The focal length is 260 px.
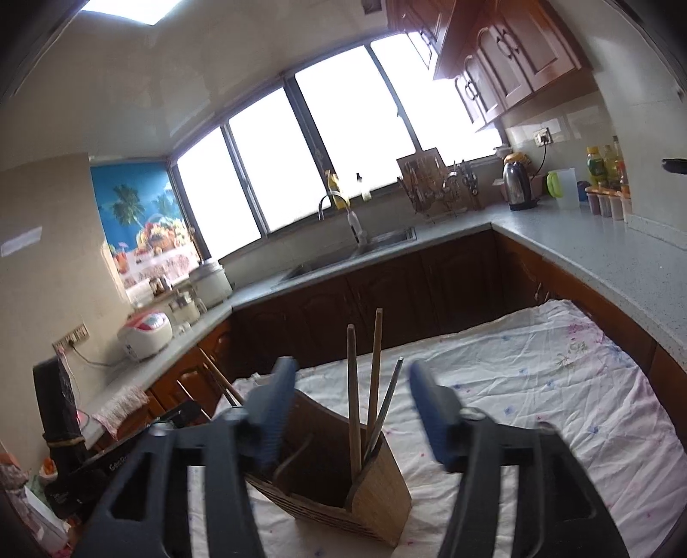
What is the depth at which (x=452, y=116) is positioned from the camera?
4.677ft

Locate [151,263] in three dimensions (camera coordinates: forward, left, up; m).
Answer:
(1.579, 1.494, 0.229)

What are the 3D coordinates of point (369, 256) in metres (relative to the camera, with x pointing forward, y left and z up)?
(1.224, -0.095, 0.177)

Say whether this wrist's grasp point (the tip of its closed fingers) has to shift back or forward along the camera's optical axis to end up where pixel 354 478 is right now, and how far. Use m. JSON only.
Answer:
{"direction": "forward", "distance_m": 0.026}

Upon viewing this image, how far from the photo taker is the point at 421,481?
24.4 cm

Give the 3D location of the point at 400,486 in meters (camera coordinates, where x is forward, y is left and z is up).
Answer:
(0.192, -0.047, -0.177)

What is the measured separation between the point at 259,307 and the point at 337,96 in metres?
1.56

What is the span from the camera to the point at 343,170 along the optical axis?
5.679 ft

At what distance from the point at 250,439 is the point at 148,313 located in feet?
4.98

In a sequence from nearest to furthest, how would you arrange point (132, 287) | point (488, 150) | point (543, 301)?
point (543, 301)
point (132, 287)
point (488, 150)

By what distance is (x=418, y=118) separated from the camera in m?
1.49

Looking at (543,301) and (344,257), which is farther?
(344,257)

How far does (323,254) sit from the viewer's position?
1.84m

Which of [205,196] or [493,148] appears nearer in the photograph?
[493,148]

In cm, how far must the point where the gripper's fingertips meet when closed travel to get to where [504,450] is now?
8.4

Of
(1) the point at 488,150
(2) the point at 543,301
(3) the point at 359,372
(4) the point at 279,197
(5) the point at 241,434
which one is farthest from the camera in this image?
(4) the point at 279,197

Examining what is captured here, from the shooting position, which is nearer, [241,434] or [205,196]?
[241,434]

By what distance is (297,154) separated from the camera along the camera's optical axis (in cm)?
174.9

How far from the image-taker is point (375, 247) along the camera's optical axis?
4.619 feet

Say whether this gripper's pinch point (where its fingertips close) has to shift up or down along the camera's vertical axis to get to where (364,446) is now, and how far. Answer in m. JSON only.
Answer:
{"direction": "down", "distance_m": 0.081}

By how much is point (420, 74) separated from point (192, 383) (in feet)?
7.69

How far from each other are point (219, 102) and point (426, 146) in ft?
5.46

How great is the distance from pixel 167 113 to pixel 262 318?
1.70 meters

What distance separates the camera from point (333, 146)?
1.68 meters

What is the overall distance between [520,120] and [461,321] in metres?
1.25

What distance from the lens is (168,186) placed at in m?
1.85

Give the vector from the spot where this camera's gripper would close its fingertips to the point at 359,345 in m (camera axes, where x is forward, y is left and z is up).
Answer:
(1.242, -0.051, -0.232)
